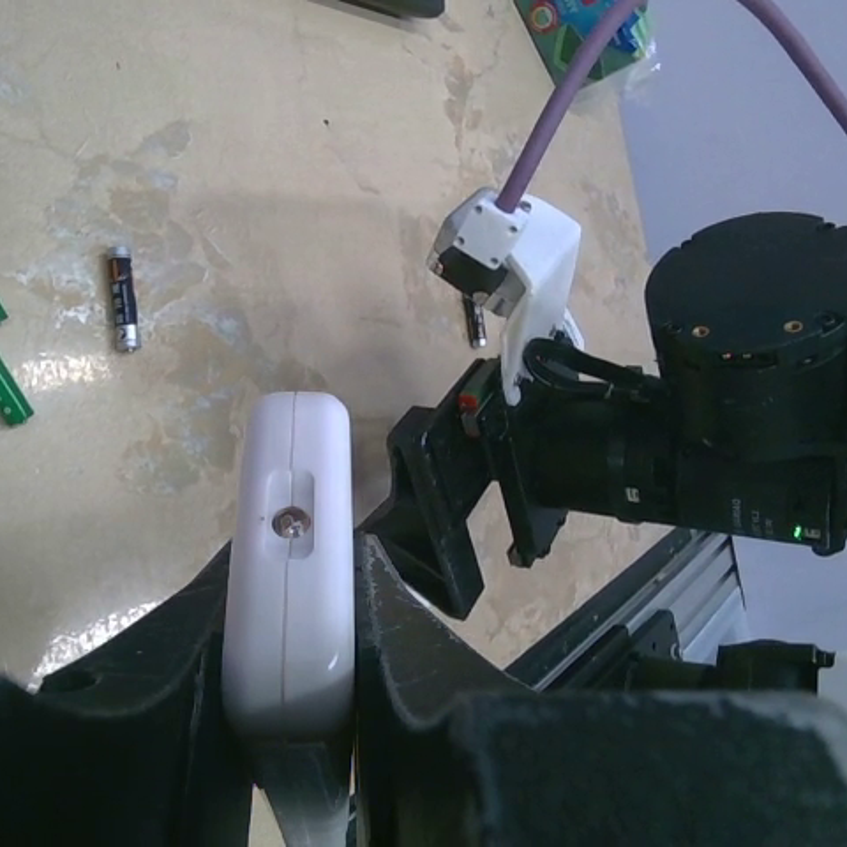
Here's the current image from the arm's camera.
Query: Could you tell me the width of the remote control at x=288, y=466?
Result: around 1.6 centimeters
